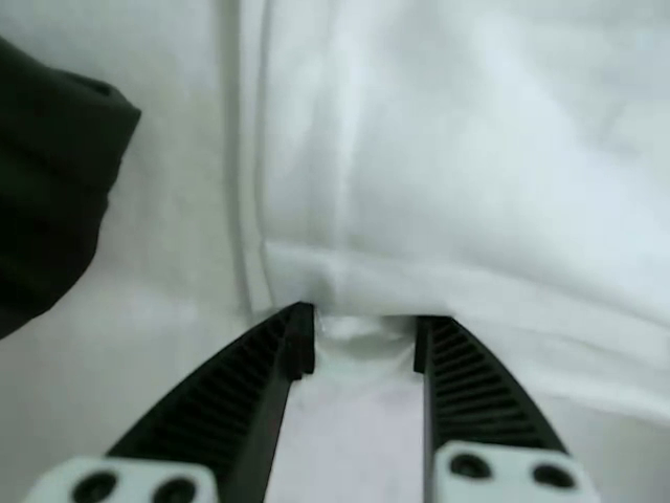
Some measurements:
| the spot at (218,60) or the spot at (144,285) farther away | the spot at (144,285) |
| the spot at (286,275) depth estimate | 0.121 m |
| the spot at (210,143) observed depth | 0.109 m |
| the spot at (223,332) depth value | 0.129 m |
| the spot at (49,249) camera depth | 0.105 m |
